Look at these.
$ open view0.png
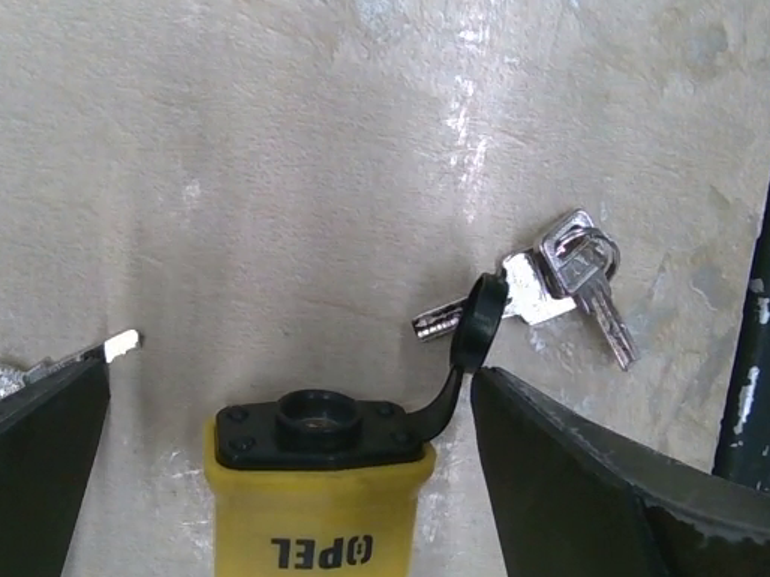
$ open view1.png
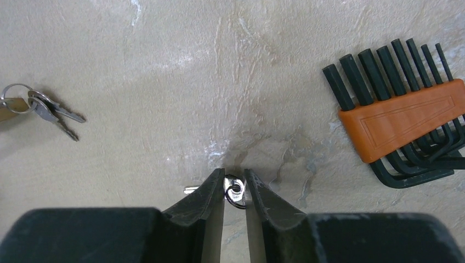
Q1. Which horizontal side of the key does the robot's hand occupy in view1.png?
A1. right

